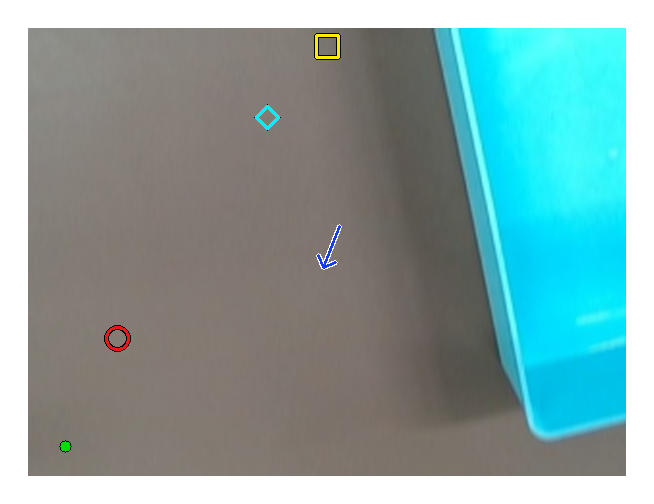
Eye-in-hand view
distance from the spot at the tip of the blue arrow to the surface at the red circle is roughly 17.2 cm
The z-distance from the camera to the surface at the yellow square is 54.6 cm.
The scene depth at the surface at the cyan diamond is 55.4 cm.
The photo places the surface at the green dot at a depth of 59.8 cm.
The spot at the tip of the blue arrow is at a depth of 57.7 cm.
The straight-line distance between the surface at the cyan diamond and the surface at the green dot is 31.2 cm.
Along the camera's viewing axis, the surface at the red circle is 58.2 cm out.
